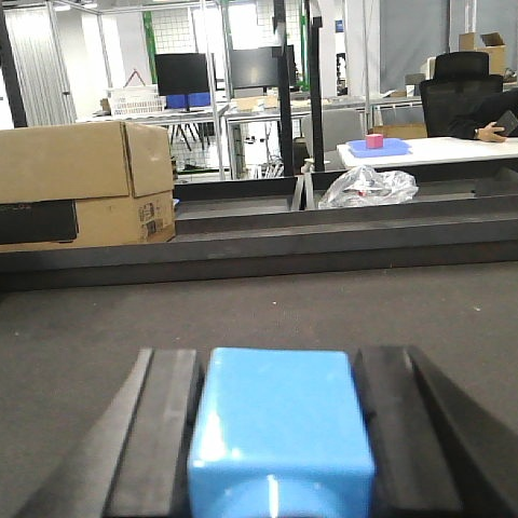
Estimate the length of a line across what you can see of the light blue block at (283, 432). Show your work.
Real span ≈ 2.7 cm
Edges: (193, 432), (367, 432)
Span in pixels = 367 − 193 = 174 px
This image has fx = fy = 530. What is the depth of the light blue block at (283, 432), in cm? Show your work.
Distance = focal length × real span ÷ span in pixels = 530 × 2.7 ÷ 174 = 8.2 cm
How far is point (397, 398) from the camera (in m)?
0.092
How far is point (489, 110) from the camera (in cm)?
217.4
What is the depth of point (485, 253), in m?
0.906
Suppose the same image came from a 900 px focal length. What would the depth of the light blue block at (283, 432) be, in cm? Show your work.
Distance = focal length × real span ÷ span in pixels = 900 × 2.7 ÷ 174 = 14.0 cm
